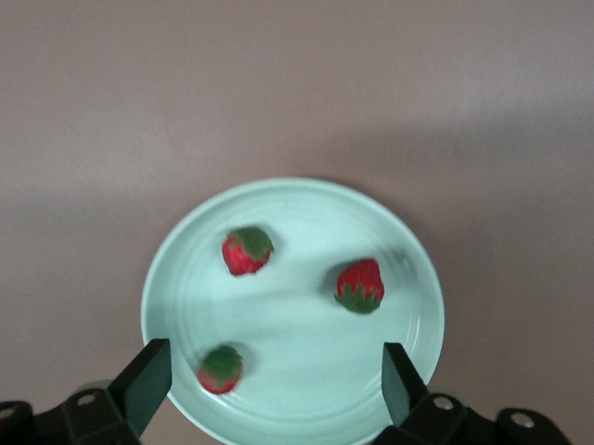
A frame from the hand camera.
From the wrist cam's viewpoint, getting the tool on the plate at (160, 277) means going up.
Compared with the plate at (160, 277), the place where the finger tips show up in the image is lower.
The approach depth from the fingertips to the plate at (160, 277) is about 75 mm.
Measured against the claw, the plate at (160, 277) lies left.
